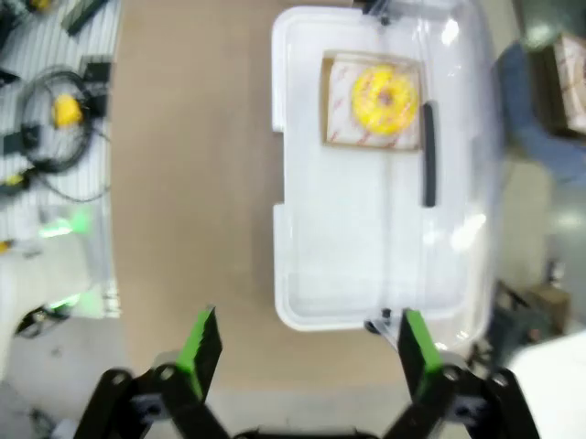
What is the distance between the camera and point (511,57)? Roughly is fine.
39 cm.

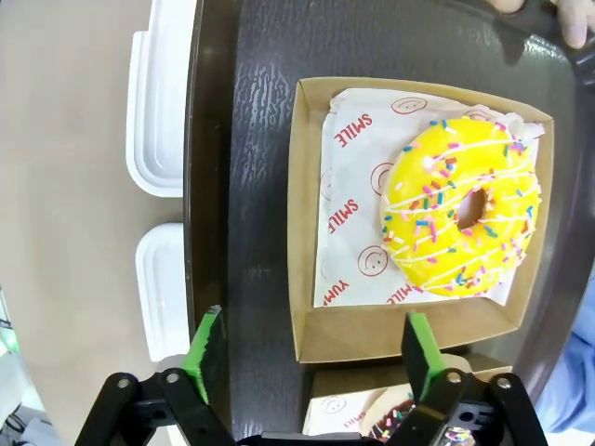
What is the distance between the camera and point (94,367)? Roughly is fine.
42 cm.

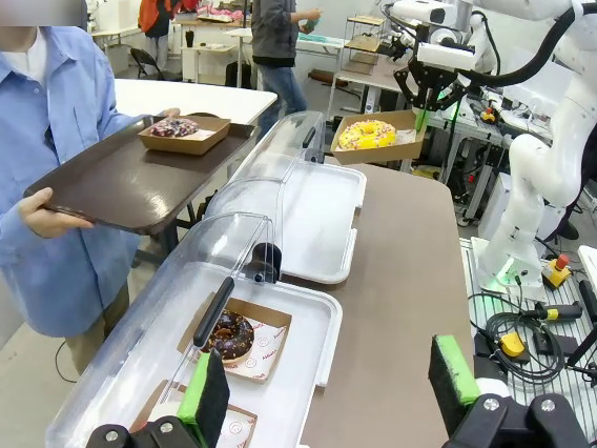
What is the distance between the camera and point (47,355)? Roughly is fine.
136 cm.

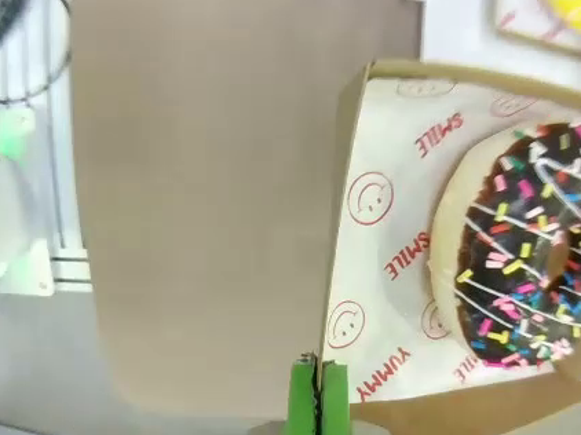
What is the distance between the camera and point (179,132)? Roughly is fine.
40 cm.

